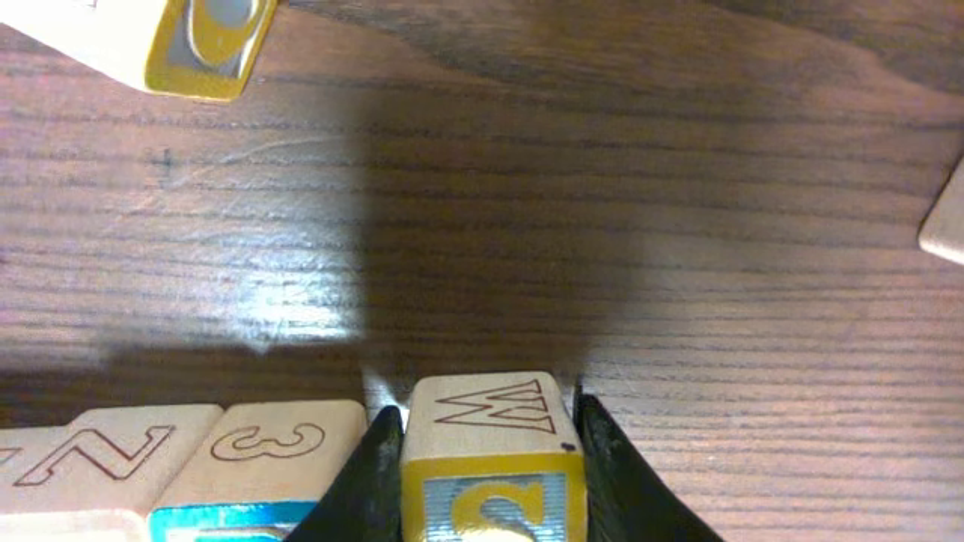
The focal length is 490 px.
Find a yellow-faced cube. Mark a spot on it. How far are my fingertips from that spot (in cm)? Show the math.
Where the fingertips would meet: at (476, 448), depth ≈ 9.5 cm
Yellow-faced cube: at (493, 473), depth ≈ 7.7 cm
Ahead = object depth − fingertip depth = 7.7 − 9.5 = -1.8 cm
Right of the fingertips ≈ 0.3 cm
Down from the fingertips ≈ -0.2 cm
Straight-line distance = √(ahead² + right² + down²) = √((-1.8)² + 0.3² + (-0.2)²) = 1.8 cm
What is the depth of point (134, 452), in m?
0.090
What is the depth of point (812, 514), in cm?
11.8
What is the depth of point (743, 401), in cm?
10.9
